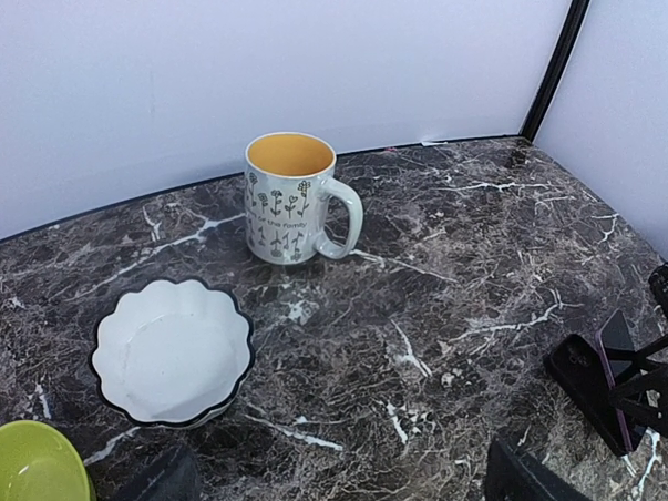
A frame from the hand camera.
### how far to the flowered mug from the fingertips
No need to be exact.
27 cm

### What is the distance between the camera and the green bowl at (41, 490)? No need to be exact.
20 cm

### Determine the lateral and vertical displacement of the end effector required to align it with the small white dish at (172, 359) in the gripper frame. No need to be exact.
left 15 cm; down 11 cm

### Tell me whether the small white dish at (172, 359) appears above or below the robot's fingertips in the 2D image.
above

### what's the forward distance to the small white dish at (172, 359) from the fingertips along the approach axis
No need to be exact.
18 cm

